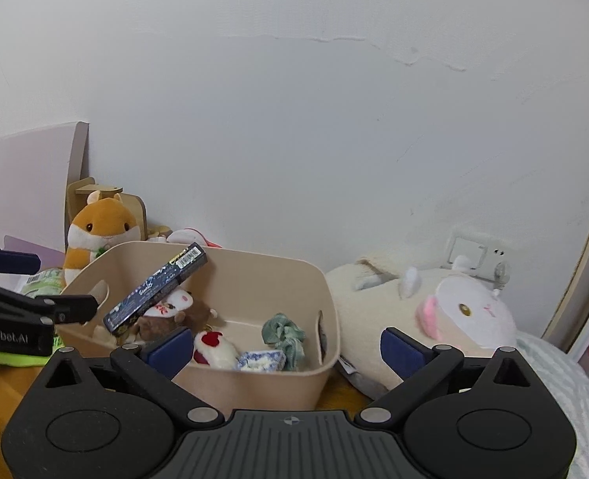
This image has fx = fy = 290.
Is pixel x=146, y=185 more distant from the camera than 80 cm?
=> No.
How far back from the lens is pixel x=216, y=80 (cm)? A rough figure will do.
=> 46 cm.
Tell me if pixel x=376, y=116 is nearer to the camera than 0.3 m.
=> No.
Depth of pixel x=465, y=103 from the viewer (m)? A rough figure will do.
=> 0.41 m.
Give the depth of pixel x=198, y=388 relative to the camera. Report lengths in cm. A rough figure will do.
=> 21 cm.
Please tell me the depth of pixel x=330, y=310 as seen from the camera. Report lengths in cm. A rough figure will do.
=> 31 cm.
